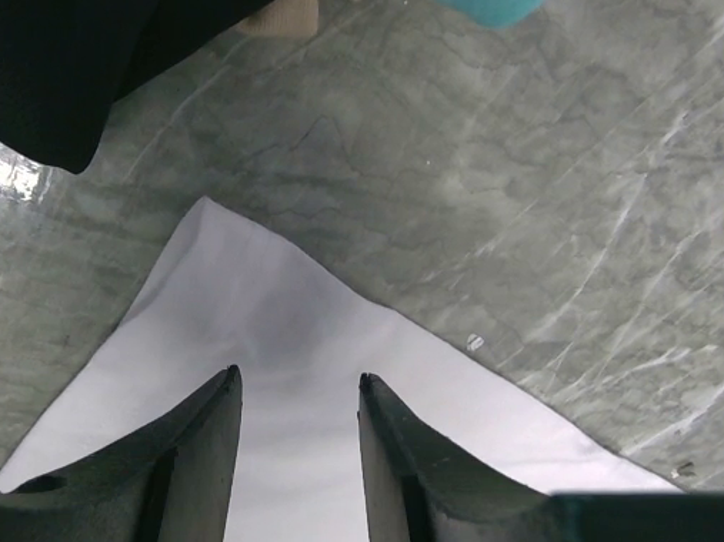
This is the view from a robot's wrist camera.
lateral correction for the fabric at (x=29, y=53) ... Left.
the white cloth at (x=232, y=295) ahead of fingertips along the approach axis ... 2.1cm.
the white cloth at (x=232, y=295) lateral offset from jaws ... Left: 1.9cm.
